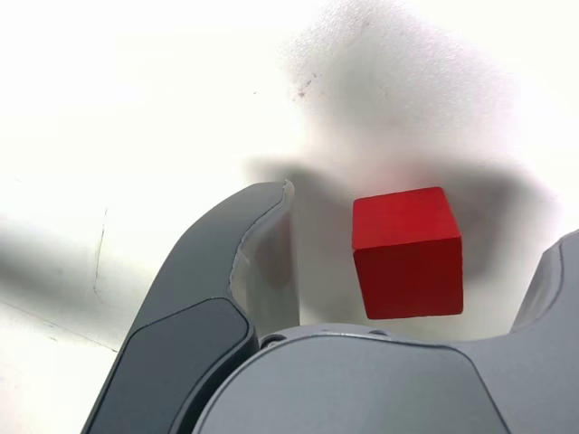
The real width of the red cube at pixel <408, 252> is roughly 3.7 cm.
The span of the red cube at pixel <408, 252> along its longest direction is 5.4 cm.
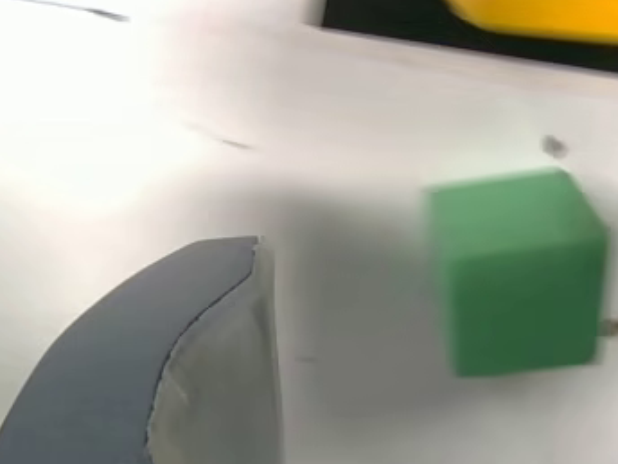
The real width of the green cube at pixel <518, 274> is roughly 4.1 cm.
